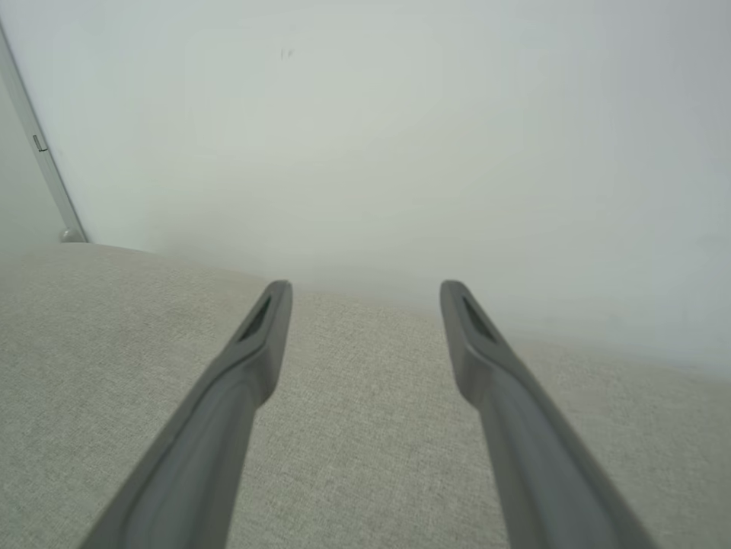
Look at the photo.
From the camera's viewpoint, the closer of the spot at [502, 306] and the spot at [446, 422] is the spot at [446, 422].
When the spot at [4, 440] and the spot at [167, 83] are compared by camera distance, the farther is the spot at [167, 83].
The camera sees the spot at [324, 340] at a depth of three hundred fifty-two millimetres.
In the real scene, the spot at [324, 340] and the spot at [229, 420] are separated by two hundred eighty-six millimetres, point to point.
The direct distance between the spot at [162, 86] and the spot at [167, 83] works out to fourteen millimetres.
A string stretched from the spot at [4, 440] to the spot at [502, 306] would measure five hundred sixty millimetres.
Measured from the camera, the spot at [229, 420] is sixty-nine millimetres away.
